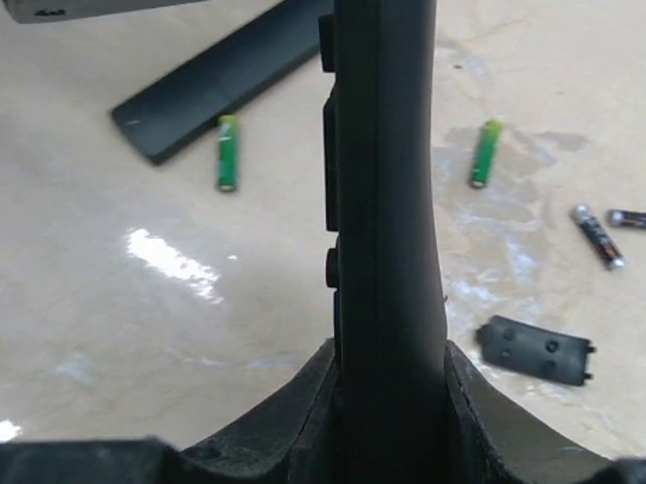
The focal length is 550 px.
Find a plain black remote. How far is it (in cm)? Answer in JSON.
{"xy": [226, 75], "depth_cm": 31.0}
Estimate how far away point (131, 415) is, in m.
0.262
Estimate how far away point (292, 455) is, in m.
0.074
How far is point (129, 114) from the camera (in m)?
0.294
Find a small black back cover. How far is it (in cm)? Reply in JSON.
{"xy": [538, 351], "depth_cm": 29.9}
